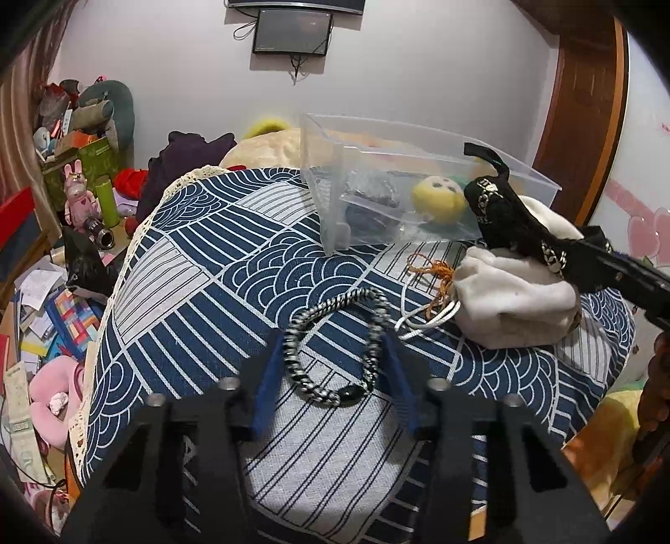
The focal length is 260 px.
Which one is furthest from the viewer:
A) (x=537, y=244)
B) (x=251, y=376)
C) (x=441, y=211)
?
(x=441, y=211)

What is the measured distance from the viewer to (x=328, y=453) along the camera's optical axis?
0.274 ft

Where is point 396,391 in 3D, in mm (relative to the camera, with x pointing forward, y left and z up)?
(88, -23, -46)

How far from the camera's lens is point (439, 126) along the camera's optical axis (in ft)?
4.752

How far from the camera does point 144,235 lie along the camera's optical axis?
7.74 inches

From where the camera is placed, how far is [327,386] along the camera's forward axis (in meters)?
0.109

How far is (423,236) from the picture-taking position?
0.631 ft

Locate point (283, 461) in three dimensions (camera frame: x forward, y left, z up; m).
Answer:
(0.079, 0.020, -0.074)

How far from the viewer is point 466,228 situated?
0.197 meters

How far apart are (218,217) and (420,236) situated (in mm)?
170

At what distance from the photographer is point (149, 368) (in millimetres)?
99

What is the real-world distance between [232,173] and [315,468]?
29.0cm

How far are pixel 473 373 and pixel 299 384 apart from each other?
8.9 cm

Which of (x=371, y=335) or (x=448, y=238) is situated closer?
(x=371, y=335)

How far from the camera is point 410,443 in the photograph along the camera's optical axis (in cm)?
8.7

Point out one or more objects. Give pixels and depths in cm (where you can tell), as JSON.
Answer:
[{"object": "white drawstring bag", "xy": [515, 293], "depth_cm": 10.5}, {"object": "white cord", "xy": [442, 320]}, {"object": "blue patterned cloth", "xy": [201, 268], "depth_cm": 15.6}, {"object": "orange string", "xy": [435, 268]}, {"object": "yellow plush", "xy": [437, 198], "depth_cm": 16.8}]

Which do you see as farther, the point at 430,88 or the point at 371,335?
the point at 430,88

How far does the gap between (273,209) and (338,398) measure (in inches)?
6.62
